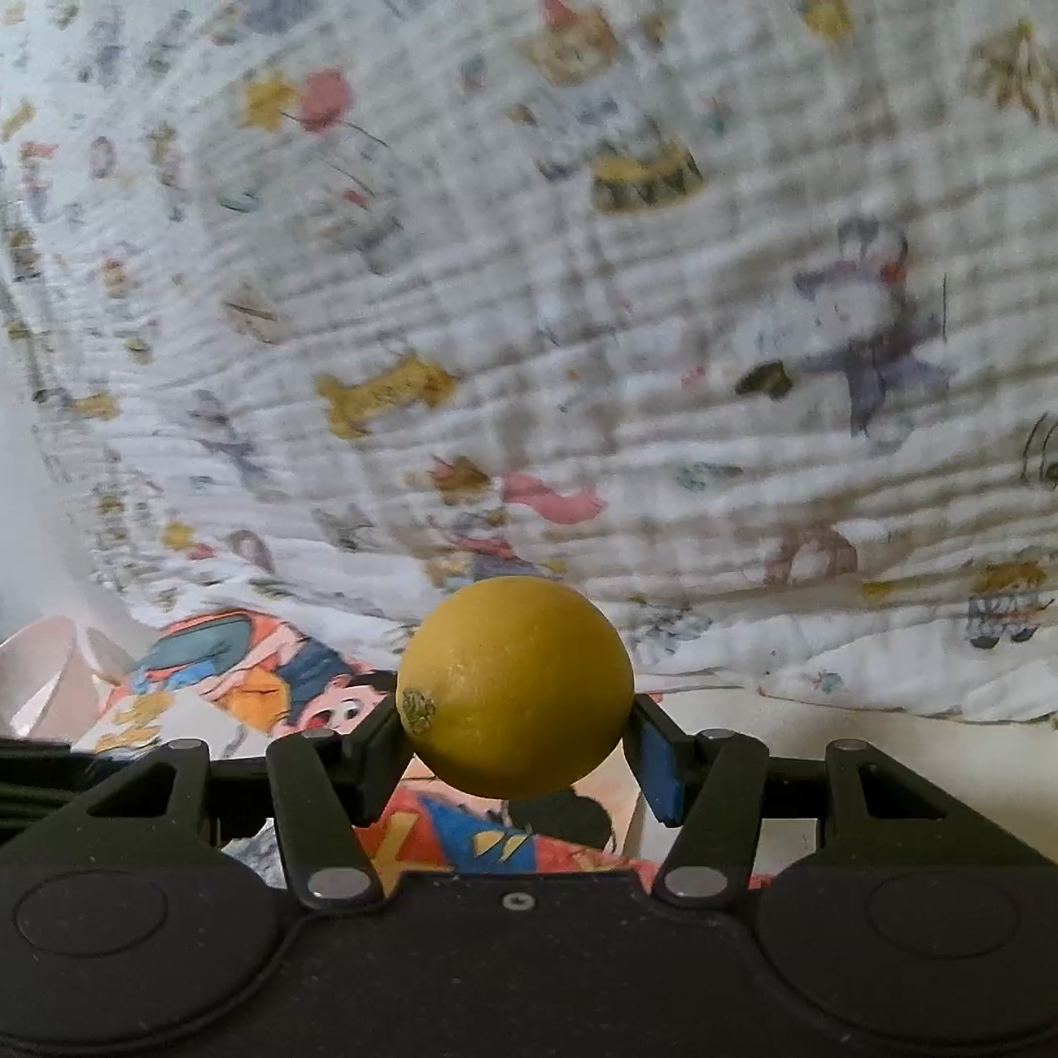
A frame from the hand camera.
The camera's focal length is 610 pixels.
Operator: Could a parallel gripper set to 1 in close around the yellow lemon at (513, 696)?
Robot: No
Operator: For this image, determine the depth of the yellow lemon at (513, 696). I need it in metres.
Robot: Roughly 0.118 m
